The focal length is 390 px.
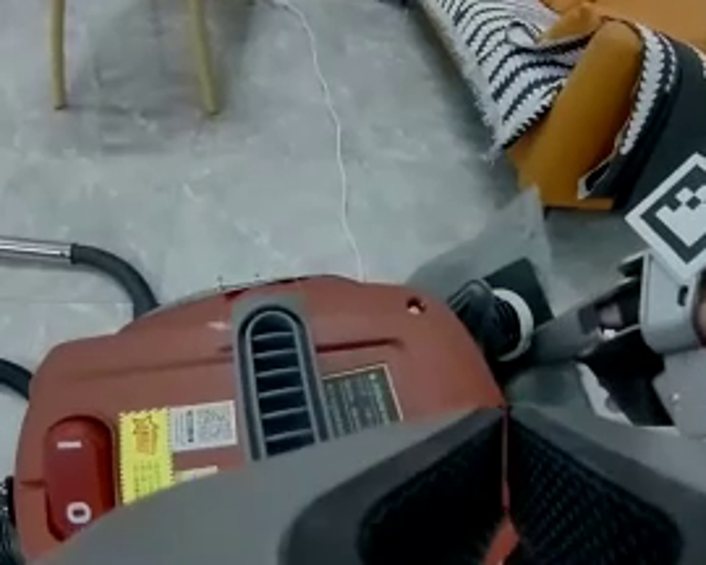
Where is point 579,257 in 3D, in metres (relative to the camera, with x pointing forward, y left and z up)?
(0.904, -0.573, 0.052)

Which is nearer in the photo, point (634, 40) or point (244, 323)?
point (244, 323)

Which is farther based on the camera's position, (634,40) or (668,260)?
(634,40)

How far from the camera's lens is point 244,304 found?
18.8 cm

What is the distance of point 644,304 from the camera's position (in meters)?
0.180

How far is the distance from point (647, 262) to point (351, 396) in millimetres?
179

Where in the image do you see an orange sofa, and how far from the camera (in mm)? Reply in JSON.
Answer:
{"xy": [631, 6], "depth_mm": 767}

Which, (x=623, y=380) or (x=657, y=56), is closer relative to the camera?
(x=623, y=380)

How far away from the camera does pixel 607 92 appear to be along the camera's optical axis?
20.38 inches

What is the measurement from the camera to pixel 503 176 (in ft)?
3.451

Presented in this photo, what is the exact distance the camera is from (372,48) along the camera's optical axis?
4.612 feet

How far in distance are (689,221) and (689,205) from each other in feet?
0.037

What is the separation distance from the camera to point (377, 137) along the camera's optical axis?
1066 millimetres

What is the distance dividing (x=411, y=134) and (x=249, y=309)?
1.033m

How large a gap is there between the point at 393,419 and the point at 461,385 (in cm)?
4.1

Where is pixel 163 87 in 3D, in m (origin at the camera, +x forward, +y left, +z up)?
(1.053, 0.558, 0.510)

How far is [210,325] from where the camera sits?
0.724ft

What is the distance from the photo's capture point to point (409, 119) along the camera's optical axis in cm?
114.7
